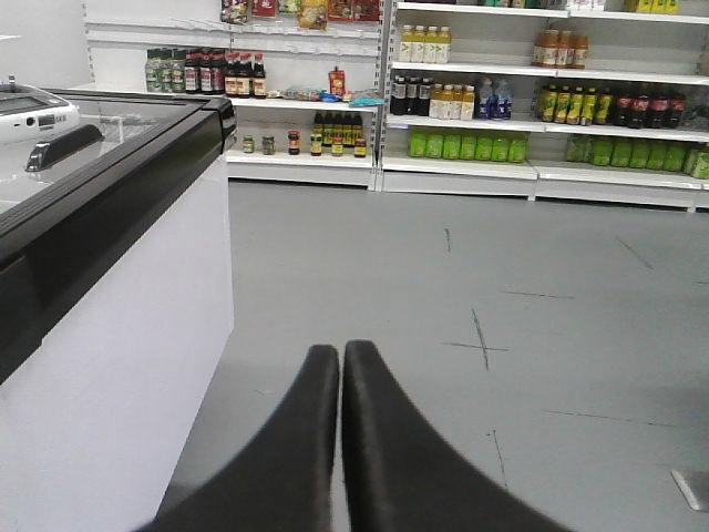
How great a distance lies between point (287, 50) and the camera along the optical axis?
3295 mm

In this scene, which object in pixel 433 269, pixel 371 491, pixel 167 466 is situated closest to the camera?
pixel 371 491

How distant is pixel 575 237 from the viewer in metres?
2.661

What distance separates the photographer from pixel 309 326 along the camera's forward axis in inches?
72.16

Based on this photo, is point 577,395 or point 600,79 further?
point 600,79

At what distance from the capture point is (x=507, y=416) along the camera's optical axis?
1476 millimetres

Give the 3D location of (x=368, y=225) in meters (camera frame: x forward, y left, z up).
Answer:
(2.693, -0.131, 0.084)

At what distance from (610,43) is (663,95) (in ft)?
1.375

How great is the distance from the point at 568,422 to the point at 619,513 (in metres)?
0.283

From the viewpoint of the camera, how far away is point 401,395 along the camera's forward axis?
109mm

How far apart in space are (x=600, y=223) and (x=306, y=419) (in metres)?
3.077

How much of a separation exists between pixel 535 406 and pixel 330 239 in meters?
1.244

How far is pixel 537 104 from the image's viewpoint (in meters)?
3.274

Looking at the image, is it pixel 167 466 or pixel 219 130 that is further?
pixel 219 130

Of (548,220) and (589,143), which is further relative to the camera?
(589,143)

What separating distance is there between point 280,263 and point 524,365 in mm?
1040

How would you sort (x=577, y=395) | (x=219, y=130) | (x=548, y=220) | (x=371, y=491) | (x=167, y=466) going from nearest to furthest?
1. (x=371, y=491)
2. (x=167, y=466)
3. (x=219, y=130)
4. (x=577, y=395)
5. (x=548, y=220)

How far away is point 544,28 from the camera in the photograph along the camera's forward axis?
3146mm

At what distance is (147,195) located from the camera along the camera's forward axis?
0.619m

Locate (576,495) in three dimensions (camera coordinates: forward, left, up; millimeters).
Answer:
(1244, -529, -572)

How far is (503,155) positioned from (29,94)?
2879mm

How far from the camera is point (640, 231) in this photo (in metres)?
2.783

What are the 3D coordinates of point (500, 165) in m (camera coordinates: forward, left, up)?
(3.250, -0.939, 0.457)
